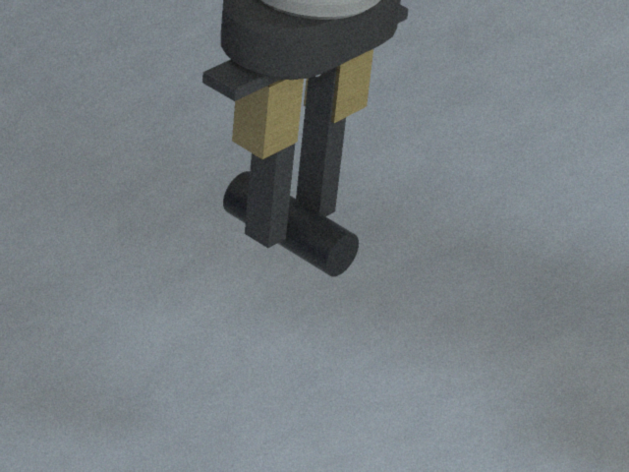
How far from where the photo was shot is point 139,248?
153.7 cm

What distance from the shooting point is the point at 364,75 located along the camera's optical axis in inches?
37.52

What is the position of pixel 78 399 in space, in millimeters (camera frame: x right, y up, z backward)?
(-144, -100, -1350)

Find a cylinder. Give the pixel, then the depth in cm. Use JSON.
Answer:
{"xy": [302, 230], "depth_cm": 96.4}

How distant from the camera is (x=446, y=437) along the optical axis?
112.2 centimetres

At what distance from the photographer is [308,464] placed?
115.6 cm

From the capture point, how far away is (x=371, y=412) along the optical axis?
1179 millimetres

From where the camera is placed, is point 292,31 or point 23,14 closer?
point 292,31

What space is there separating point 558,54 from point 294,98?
25.50 inches

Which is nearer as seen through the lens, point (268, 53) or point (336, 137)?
point (268, 53)

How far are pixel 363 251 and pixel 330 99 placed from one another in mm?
433

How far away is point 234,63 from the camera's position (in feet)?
2.965

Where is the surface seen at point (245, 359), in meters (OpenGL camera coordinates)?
(-0.041, -0.073, -1.303)

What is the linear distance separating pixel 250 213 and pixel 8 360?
528 millimetres

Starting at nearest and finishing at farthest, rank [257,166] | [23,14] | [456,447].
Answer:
[257,166]
[456,447]
[23,14]

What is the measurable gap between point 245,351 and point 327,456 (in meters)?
0.172

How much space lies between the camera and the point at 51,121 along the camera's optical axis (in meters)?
1.892

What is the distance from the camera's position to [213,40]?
6.262ft
